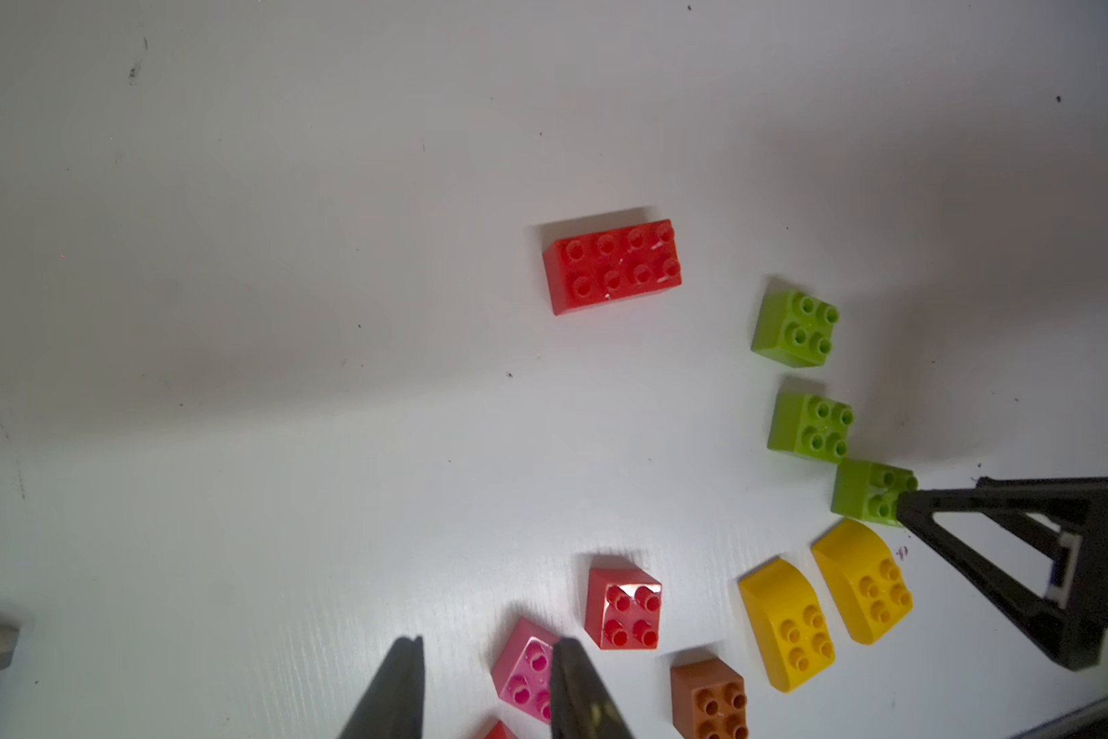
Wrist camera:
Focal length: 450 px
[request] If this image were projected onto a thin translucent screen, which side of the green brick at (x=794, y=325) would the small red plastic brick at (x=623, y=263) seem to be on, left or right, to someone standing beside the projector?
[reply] Left.
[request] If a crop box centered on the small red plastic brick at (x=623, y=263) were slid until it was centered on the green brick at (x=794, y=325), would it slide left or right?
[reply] Right.
